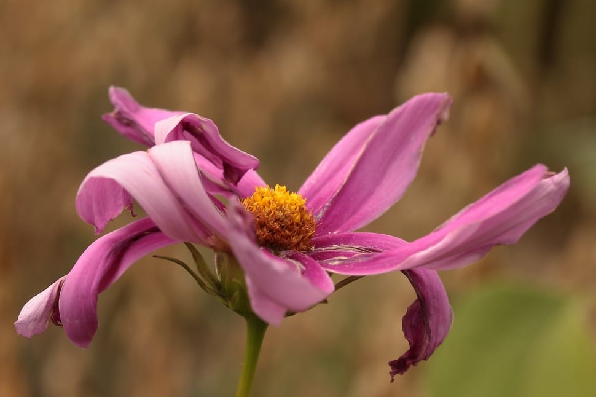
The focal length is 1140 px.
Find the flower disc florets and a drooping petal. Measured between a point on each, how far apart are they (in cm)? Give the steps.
Flower disc florets: pixel (281, 219), depth ≈ 19.4 cm
Drooping petal: pixel (469, 227), depth ≈ 15.8 cm
Difference in the image plane ≈ 2.7 cm
Depth difference = 19.4 - 15.8 = 3.6 cm
Straight-line distance = sqrt(difference in the image plane^2 + depth difference^2) = sqrt(2.7^2 + 3.6^2) = 4.5 cm
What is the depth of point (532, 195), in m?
0.159
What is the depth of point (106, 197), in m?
0.184
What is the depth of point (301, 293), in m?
0.148
